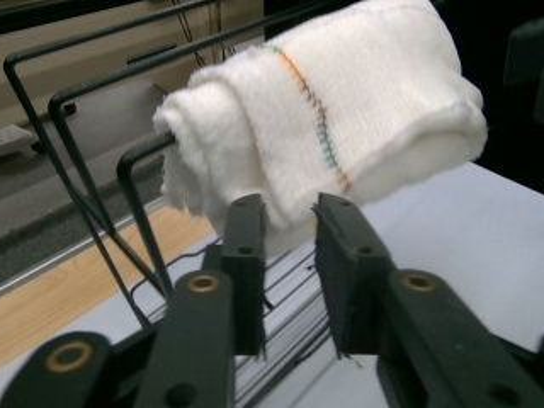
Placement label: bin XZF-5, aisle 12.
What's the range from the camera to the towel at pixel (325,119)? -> roughly 13.2 cm
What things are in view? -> White cloth, black wire rack, gripper jaws, white surface
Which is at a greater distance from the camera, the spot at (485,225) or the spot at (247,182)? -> the spot at (485,225)
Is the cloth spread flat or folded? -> Folded over
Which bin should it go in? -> Bin XZF-5
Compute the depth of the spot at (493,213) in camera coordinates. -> roughly 46.6 cm
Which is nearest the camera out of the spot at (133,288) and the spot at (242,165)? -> the spot at (242,165)
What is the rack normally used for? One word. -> Drying
